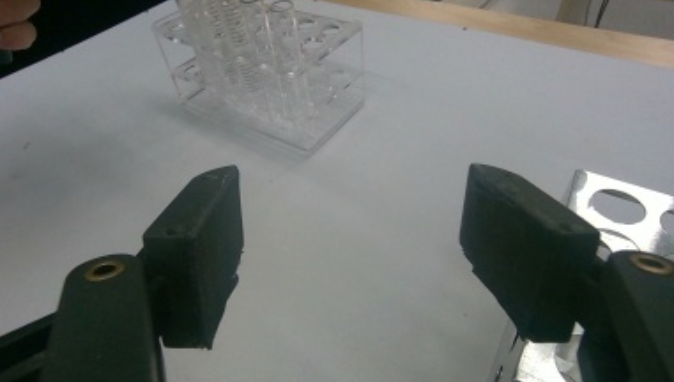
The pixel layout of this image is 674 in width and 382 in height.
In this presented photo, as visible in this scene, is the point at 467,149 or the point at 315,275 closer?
the point at 315,275

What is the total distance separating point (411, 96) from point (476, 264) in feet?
0.872

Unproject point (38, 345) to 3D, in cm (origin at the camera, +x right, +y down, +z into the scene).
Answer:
(-4.9, 2.5, 6.0)

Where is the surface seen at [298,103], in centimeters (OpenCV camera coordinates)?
(-2.7, -6.0, 26.6)

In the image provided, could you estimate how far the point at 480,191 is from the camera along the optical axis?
0.308ft

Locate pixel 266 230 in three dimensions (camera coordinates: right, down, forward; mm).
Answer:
(-46, 26, 250)

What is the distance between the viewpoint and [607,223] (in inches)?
5.87

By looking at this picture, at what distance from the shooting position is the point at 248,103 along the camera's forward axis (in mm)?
302

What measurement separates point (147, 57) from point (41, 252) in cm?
26.4

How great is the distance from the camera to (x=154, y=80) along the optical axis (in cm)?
39.2

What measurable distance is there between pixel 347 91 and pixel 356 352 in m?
0.225

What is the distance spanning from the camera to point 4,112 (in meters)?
0.368

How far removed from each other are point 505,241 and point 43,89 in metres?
0.479

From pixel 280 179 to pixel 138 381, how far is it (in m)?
0.238

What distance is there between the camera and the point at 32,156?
1.045 ft

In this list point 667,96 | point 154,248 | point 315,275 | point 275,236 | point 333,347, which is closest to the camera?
point 154,248

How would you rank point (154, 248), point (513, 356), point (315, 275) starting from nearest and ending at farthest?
point (154, 248) → point (513, 356) → point (315, 275)

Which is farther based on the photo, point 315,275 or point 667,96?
point 667,96

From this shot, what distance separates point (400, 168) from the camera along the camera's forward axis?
0.281m

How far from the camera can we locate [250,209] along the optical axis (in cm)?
26.3

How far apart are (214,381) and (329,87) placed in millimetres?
213

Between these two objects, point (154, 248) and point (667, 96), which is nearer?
point (154, 248)

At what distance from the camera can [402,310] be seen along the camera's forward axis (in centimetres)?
20.7
